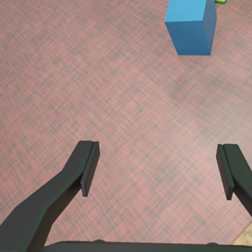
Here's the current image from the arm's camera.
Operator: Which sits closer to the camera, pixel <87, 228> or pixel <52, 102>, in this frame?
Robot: pixel <87, 228>
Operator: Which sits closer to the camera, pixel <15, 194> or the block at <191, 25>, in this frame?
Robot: block at <191, 25>
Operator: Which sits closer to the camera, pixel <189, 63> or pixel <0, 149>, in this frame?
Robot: pixel <189, 63>
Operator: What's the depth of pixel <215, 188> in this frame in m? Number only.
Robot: 0.351
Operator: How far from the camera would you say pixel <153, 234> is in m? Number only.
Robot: 0.363
